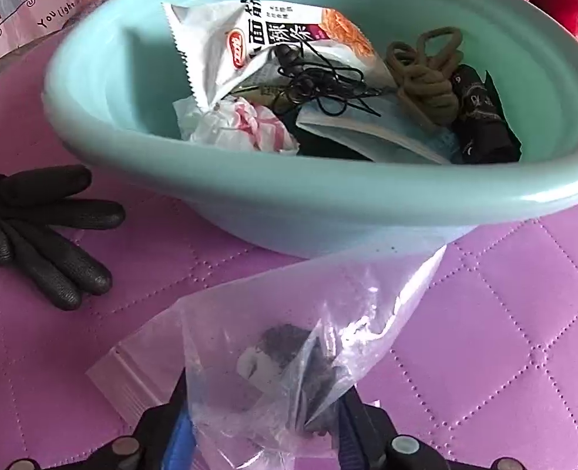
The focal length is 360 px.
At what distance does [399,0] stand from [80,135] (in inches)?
9.60

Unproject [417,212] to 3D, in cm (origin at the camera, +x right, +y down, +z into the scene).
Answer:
(2.4, -0.5, 6.6)

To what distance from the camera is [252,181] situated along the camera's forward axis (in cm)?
6.8

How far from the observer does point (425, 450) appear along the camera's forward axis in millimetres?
69

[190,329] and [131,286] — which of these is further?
[131,286]

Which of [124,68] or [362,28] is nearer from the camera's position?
[124,68]

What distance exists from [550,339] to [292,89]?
178 mm

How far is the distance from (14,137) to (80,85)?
20.5 cm

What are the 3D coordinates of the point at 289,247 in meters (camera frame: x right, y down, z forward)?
(0.000, 0.005, 0.154)

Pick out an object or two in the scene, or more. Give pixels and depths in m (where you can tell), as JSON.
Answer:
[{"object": "teal basin", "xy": [390, 216], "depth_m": 0.066}, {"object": "clear zip bag", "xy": [272, 375]}]

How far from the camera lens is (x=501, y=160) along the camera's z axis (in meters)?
0.163

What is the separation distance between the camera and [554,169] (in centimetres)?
6.8

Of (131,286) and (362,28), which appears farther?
(362,28)

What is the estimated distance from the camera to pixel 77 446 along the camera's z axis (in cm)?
12.0

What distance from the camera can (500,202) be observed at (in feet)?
0.213

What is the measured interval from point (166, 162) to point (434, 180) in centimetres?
5.4

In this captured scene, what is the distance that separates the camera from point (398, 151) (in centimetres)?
16.6

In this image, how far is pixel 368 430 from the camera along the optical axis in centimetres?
8.1
